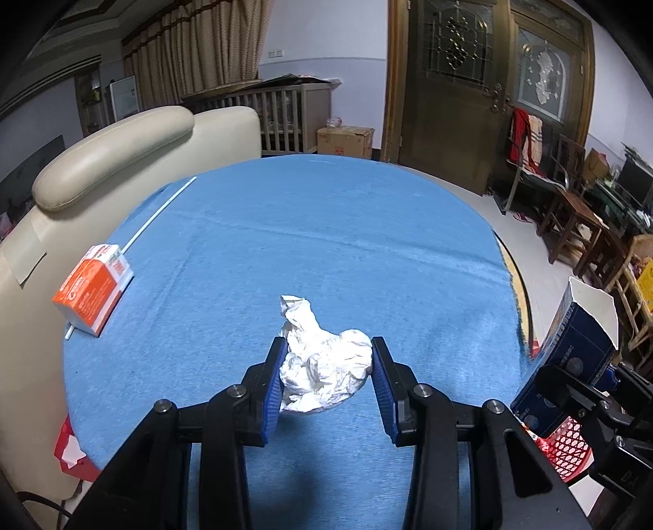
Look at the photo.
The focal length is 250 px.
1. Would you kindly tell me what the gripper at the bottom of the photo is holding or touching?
The gripper appears to be holding a crumpled white wad that looks like paper or tissue between its jaws.
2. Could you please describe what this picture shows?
A black gripper with blue pads reaches over a table with a blue cloth, with a crumpled white wad between its jaws, an orange and white box to the left, a dark blue and white box to the right, and a cream sofa, wooden doors and chairs around the room.
3. Report the depth value at the blue tablecloth located at (326, 244).
373 millimeters.
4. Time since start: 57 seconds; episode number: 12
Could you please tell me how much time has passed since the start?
57 seconds have passed since the start.
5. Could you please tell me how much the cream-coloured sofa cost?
I'm sorry, but the photo can't tell me what the sofa cost.
